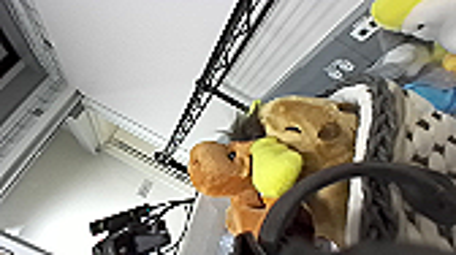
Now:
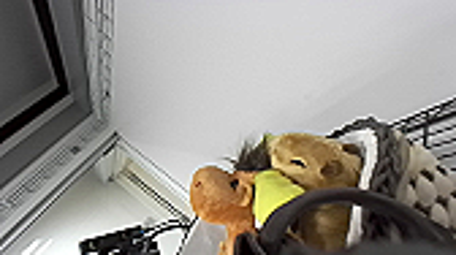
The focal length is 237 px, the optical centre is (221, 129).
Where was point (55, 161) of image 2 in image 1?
[19, 125]
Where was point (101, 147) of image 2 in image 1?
[66, 107]
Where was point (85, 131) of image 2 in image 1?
[44, 93]
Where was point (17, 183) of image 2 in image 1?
out of view
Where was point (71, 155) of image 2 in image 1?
[35, 118]
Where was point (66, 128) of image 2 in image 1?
[24, 93]
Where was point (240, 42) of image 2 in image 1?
out of view
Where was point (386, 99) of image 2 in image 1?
out of view
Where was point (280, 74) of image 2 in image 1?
out of view
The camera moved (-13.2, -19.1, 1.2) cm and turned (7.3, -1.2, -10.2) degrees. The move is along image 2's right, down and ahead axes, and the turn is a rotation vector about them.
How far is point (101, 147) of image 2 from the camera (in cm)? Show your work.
In image 1: (66, 107)
Lens distortion: small
Corrected for the turn = (66, 107) rotated by (-7.3, 1.2, 10.2) degrees = (78, 111)
Disparity in y = 111 - 147 = -36 px
Pixels from centre = 111 - 129 = -18 px
Depth = (focal length · move down - pixels from centre · move ahead) / disparity = (237 · (-19.1) - (-18) · 1.2) / (-36) = (-4526.7 - (-21.6)) / (-36) = -4505.1 / (-36) = 125.1 cm
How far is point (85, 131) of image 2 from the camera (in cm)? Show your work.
In image 1: (44, 93)
Lens distortion: small
Corrected for the turn = (44, 93) rotated by (-7.3, 1.2, 10.2) degrees = (61, 94)
Disparity in y = 94 - 131 = -37 px
Pixels from centre = 94 - 129 = -35 px
Depth = (focal length · move down - pixels from centre · move ahead) / disparity = (237 · (-19.1) - (-35) · 1.2) / (-37) = (-4526.7 - (-42)) / (-37) = -4484.7 / (-37) = 121.2 cm
